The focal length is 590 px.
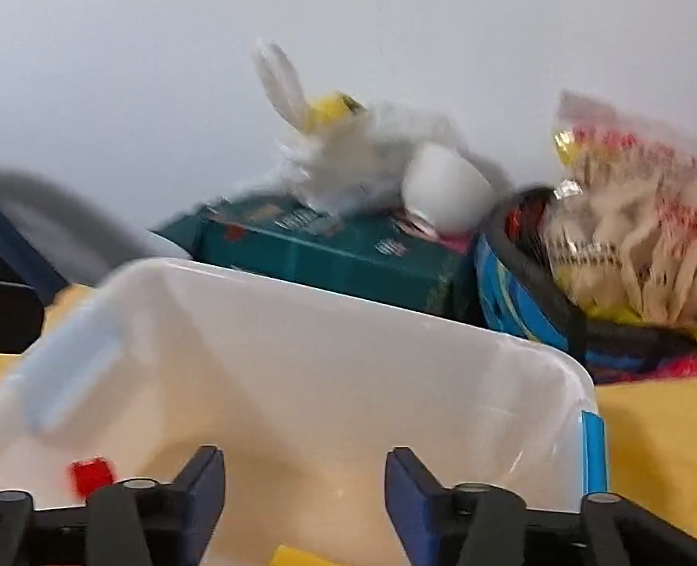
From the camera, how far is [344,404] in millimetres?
349

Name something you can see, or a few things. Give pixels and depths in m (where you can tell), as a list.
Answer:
- clear plastic storage box [314, 329]
- yellow cloth [678, 440]: 0.352 m
- white plastic bag [361, 147]: 0.575 m
- green carton [337, 250]: 0.550 m
- red brick [92, 473]
- snack bag [654, 234]: 0.442 m

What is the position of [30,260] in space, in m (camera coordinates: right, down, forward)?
(-0.425, -0.035, 0.713)

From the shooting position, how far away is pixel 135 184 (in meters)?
0.858

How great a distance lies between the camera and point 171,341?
35.3cm

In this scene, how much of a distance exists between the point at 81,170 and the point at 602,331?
0.808 metres

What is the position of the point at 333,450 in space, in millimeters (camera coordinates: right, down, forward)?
(-9, 107, 368)

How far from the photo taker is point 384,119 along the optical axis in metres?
0.570

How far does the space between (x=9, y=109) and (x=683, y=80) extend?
3.328ft

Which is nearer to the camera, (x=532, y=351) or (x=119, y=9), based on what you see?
(x=532, y=351)

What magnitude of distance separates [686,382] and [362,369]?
9.78 inches

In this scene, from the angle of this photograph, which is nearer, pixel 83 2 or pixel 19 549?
pixel 19 549

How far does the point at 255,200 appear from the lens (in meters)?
0.637

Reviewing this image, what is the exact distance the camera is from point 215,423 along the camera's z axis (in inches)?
15.00

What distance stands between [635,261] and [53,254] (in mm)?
966

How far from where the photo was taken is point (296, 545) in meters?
0.341

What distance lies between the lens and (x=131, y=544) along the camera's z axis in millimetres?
72

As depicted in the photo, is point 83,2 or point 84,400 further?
point 83,2
